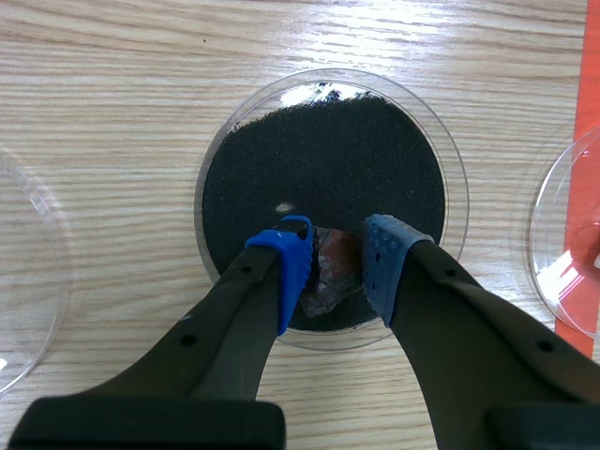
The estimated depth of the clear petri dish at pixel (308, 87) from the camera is 0.127 m.
